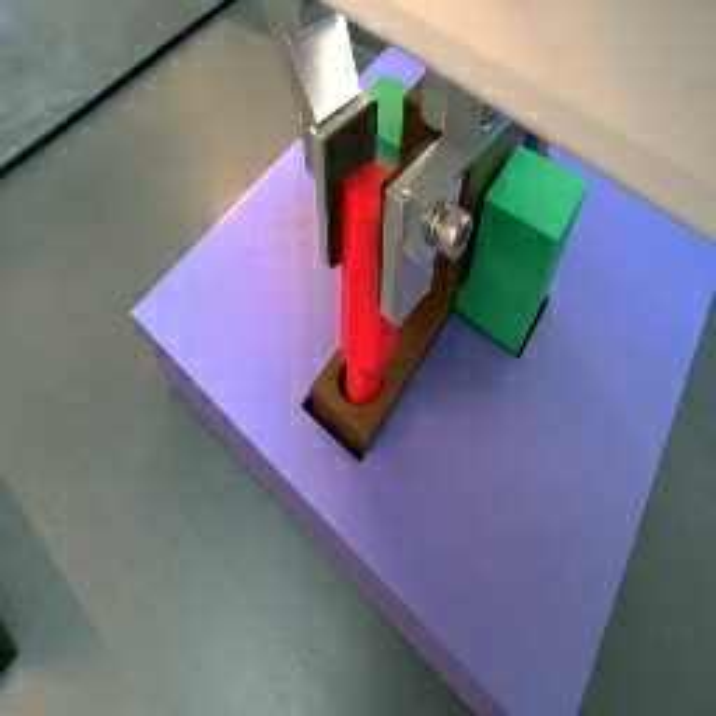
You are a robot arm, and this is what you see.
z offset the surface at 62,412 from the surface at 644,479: 0.086 m
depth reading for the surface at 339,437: 0.189 m
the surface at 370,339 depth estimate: 0.167 m
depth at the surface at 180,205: 0.330 m
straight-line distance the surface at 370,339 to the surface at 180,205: 0.228 m
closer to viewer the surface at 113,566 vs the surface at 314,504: The surface at 314,504
